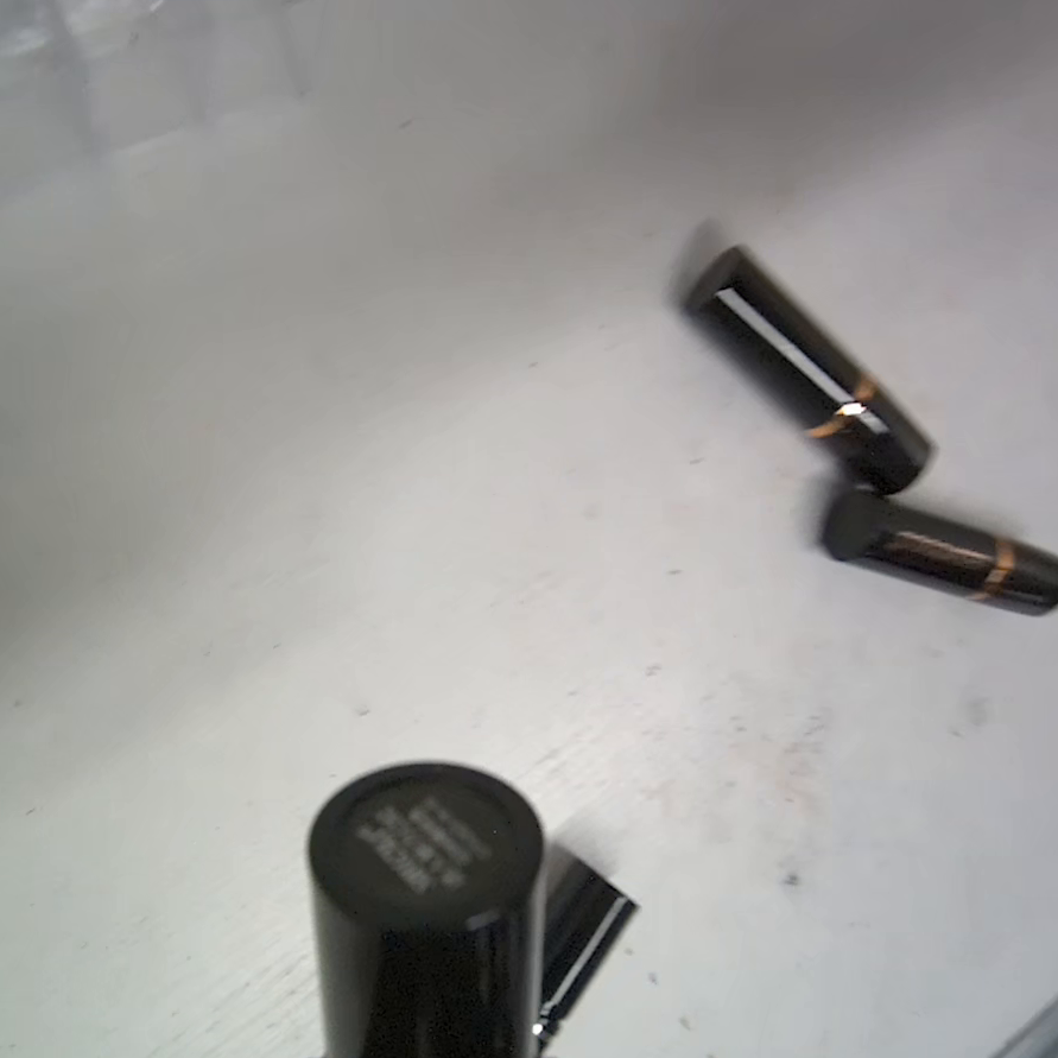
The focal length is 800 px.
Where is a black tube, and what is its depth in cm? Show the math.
Position in the image: (741, 303)
Edge pixels: (704, 270), (914, 478)
Apparent size = √((914 − 704)² + (478 − 270)²) = 296 px
Physical size ≈ 8.0 cm
Distance = focal length × physical size / apparent size = 800 × 8.0 / 296 = 21.6 cm
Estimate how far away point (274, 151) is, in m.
0.182
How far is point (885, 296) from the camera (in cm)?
23.2
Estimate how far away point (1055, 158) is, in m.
0.245
